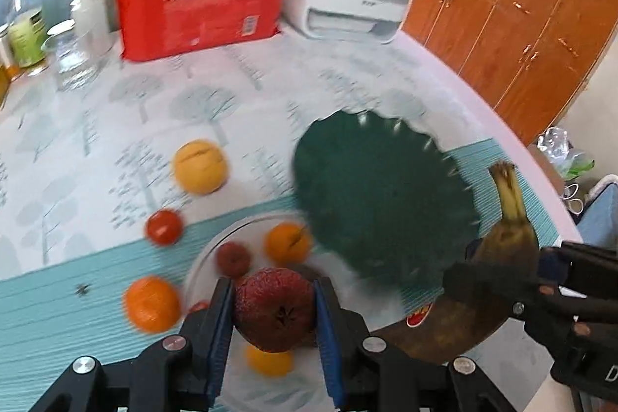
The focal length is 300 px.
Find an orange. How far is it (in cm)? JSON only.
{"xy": [151, 304], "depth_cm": 20.7}
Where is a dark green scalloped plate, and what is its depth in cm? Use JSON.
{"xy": [381, 198], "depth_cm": 32.5}
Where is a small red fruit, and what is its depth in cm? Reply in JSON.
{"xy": [165, 224], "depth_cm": 25.5}
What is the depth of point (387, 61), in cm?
53.3
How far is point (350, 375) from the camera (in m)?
0.07
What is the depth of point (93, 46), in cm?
36.8
